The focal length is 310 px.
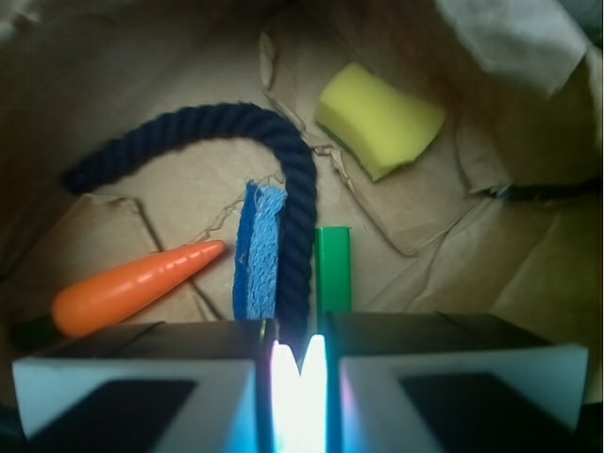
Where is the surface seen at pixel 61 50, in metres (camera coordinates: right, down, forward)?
(-0.100, -0.080, 0.127)

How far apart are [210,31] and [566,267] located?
0.195m

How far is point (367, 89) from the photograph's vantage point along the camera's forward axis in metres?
0.144

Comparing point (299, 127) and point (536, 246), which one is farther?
point (299, 127)

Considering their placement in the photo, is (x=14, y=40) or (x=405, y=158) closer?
(x=14, y=40)

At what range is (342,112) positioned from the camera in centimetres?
14.4

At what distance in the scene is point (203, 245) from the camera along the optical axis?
0.524 feet

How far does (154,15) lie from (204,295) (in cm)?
14.5

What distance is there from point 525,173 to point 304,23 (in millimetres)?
135

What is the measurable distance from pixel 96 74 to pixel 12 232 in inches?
3.94

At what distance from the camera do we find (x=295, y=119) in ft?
0.544

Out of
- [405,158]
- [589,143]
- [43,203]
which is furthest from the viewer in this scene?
[43,203]

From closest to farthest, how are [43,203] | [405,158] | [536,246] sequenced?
[536,246], [405,158], [43,203]

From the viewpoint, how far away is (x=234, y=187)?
0.577 ft

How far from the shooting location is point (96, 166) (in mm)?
161

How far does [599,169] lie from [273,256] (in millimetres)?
125

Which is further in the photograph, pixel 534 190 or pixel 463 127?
pixel 463 127

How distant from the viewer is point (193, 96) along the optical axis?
17.1 cm

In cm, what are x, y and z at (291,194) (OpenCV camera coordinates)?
(0.2, -1.9, 16.3)

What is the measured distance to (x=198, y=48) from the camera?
16.8cm

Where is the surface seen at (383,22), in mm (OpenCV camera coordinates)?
(51, -110, 157)

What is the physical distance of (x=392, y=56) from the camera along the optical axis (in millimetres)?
163
